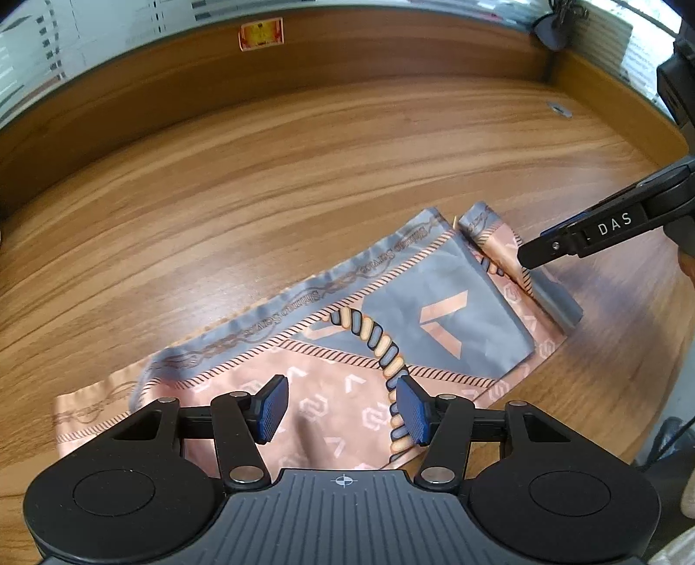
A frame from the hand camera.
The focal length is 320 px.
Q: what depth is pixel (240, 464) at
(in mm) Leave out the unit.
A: 61
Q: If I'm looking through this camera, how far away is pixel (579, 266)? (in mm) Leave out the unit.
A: 267
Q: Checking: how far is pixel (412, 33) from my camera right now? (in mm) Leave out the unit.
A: 432
